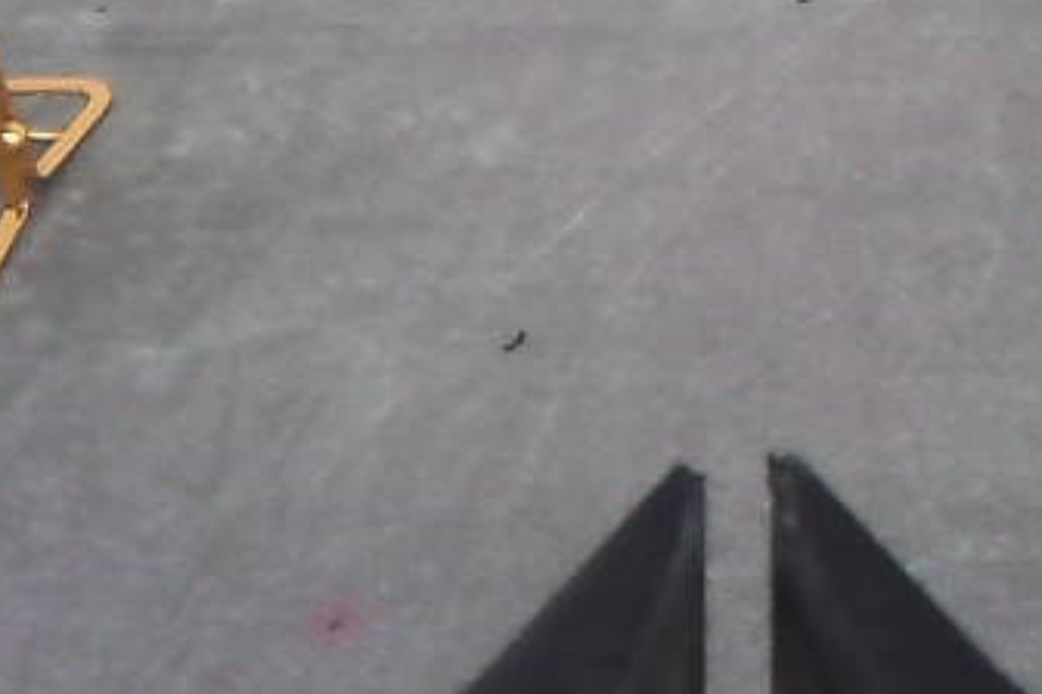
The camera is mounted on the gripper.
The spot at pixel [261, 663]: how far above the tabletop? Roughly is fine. ~0 centimeters
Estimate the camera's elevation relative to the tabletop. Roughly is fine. ~20 centimeters
